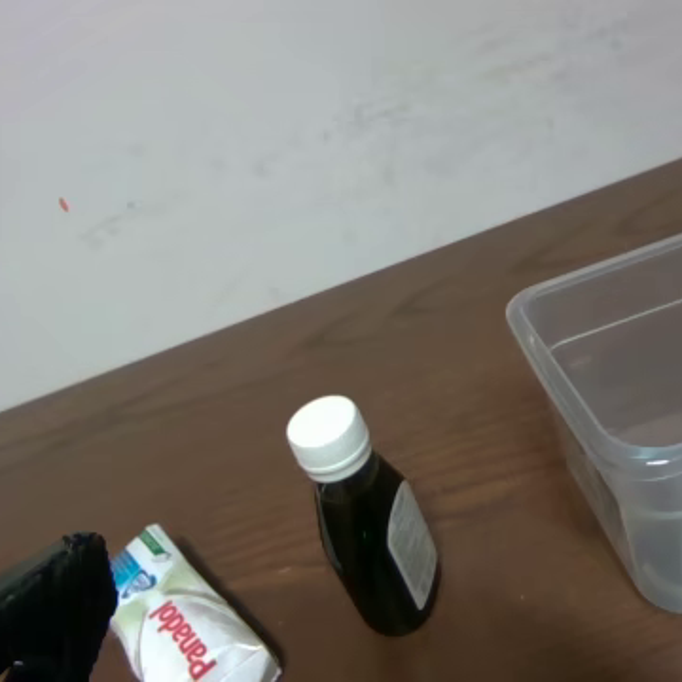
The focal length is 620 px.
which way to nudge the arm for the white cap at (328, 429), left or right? left
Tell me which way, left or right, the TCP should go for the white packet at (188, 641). left
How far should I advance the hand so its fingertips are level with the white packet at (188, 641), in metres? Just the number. 0.116
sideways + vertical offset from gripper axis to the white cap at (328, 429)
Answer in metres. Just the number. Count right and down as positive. [-0.023, 0.062]
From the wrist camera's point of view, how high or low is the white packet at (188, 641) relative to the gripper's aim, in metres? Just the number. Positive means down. 0.168
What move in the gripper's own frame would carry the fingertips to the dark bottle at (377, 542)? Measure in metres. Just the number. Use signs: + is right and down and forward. [-0.004, 0.112, 0.119]
